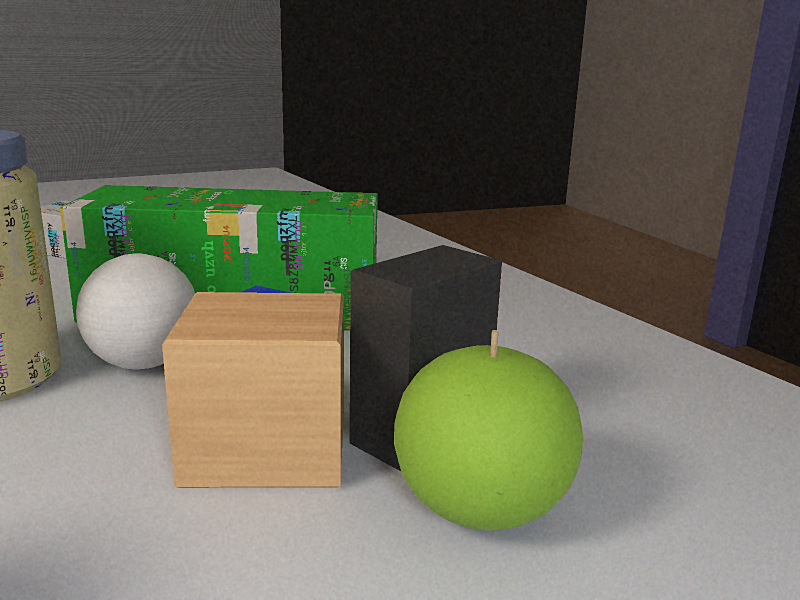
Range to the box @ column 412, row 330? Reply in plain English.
It's about 30.0cm away.
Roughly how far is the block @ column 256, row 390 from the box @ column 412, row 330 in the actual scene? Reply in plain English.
It's about 6.7cm.
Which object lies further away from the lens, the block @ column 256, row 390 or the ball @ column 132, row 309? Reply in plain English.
The ball is more distant.
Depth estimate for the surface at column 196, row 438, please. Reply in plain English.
29.9cm, roughly.
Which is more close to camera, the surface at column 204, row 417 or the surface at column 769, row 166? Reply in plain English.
The surface at column 204, row 417 is closer.
